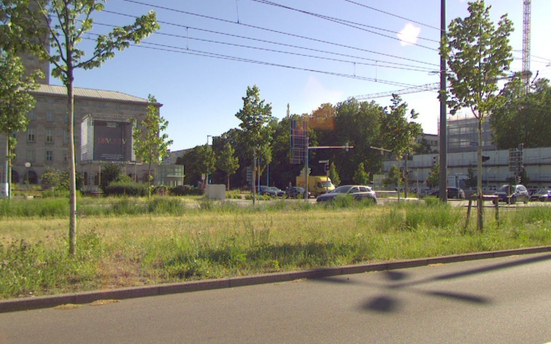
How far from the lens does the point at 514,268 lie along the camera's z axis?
8.33m

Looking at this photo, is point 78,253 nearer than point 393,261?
Yes

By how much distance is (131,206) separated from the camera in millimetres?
16943

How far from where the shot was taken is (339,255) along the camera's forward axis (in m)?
8.12

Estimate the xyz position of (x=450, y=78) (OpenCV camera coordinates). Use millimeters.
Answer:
(4640, -2398, 13216)

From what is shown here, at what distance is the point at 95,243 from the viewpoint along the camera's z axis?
7.34 m

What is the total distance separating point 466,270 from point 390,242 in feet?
5.81

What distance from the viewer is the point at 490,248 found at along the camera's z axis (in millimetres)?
9879

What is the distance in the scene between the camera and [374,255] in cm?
840

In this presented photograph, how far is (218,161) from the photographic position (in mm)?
56026

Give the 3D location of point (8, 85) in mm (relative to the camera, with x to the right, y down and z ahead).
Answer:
(-9081, -2825, 15756)

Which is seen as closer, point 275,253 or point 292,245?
point 275,253

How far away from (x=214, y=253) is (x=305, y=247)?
192 cm

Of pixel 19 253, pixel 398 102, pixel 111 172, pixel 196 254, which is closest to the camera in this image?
pixel 19 253

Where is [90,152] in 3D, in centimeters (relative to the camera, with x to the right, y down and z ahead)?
(-2194, -213, 5528)

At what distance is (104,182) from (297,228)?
44.4 m

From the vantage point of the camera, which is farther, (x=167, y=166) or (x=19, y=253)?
(x=167, y=166)

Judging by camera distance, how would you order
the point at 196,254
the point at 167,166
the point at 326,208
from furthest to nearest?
the point at 167,166 > the point at 326,208 > the point at 196,254

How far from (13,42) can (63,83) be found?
98 centimetres

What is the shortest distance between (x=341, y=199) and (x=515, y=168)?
70488 mm

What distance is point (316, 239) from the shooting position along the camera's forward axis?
32.6 feet

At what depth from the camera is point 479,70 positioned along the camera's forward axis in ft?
43.5

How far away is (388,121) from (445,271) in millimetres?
20851
